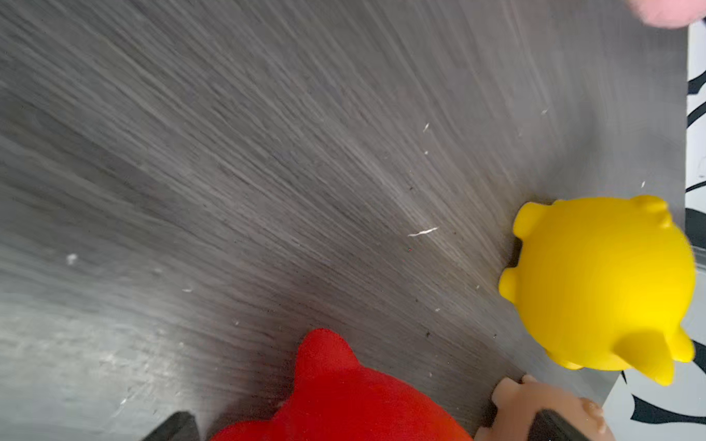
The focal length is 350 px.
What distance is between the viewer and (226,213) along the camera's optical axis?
13.4cm

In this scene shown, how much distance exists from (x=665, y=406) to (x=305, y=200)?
835 millimetres

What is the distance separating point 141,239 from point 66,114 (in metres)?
0.040

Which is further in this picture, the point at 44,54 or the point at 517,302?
the point at 517,302

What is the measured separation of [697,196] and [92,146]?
80.8 cm

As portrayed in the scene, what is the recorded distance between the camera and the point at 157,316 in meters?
0.129

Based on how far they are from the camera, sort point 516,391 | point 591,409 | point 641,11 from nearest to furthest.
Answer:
point 641,11 < point 591,409 < point 516,391

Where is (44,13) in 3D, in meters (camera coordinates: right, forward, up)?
(-0.080, 0.093, 0.050)

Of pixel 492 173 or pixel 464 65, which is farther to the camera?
pixel 492 173

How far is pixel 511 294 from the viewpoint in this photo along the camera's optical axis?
0.266 meters

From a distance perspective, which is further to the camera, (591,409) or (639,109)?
(639,109)

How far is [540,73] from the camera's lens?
22.7 centimetres

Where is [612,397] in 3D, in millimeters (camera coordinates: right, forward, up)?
(519, 675, -332)

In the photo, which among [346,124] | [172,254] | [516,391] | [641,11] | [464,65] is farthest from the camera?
[516,391]

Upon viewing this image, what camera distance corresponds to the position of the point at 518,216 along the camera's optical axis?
0.845 feet

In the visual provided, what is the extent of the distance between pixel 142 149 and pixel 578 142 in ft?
0.997

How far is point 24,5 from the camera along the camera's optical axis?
0.091m

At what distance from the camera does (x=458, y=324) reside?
10.00 inches

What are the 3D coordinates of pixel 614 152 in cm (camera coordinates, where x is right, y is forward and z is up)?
(25.1, 33.3, 6.1)

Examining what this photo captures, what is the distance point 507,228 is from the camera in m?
0.257

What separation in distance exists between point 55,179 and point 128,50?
0.135 feet

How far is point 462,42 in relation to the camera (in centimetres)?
18.0

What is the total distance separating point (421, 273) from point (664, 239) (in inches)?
5.72
